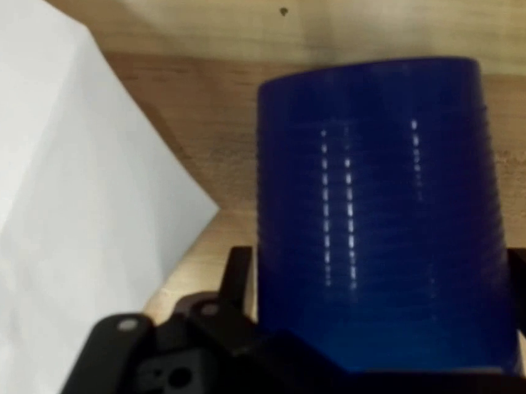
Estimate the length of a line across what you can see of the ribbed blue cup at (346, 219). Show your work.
Actual span ~ 7.1 cm
Opposite edges: (257, 223), (500, 214)
Span in pixels = sqrt((500 - 257)**2 + (223 - 214)**2) = 243 px
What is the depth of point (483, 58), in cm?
15.8
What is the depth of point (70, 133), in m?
0.176
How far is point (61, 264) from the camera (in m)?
0.193
